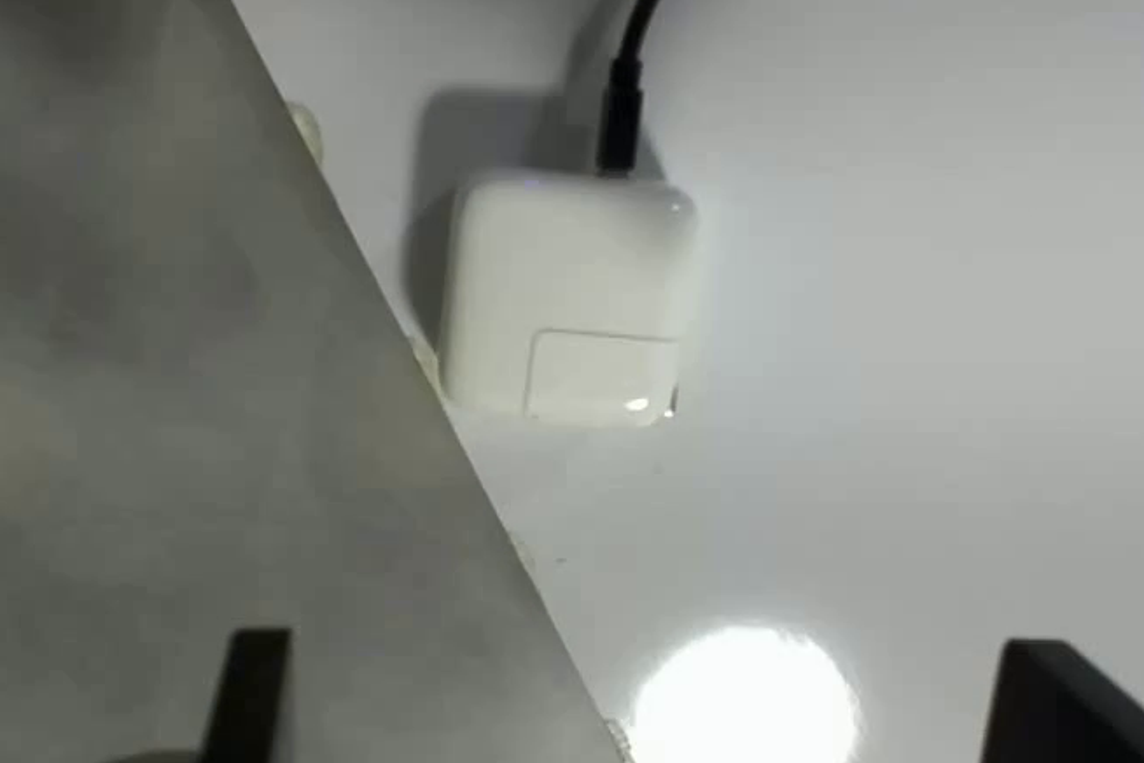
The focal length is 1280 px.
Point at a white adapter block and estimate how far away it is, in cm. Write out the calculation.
Pixel: (572, 273)
Opposite edges: (557, 420), (582, 176)
Size in the image = sqrt((582 - 557)**2 + (420 - 176)**2) = 245 px
True size ~ 4.4 cm
Depth = focal length * true size / size in the image = 1280 * 4.4 / 245 = 23.0 cm
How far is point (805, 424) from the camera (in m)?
0.27
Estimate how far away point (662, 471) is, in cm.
27.4
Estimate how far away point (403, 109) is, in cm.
25.1
